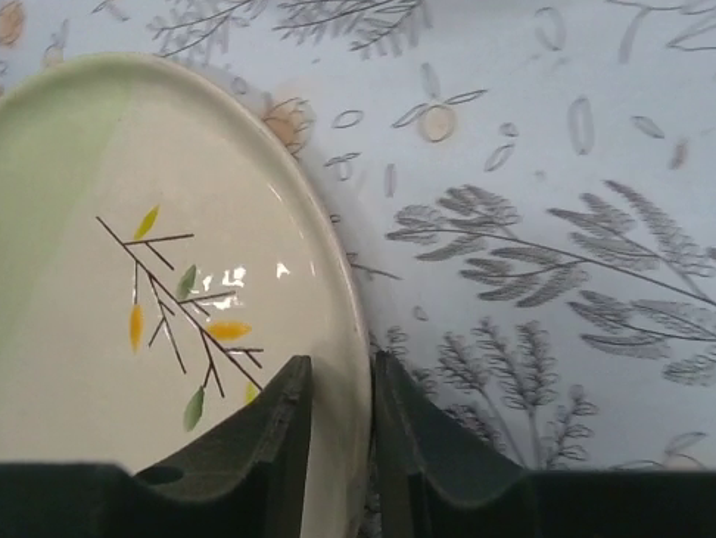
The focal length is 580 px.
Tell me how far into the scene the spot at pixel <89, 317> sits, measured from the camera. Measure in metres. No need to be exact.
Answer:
About 0.20m from the camera.
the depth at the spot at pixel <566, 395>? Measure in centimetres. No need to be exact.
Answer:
Depth: 13cm.
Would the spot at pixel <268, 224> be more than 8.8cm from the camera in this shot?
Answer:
Yes.
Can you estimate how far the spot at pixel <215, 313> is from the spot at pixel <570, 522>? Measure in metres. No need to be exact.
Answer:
approx 0.16m
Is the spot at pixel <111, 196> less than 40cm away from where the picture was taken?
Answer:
Yes.
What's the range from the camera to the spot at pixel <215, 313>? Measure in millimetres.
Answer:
About 178mm.
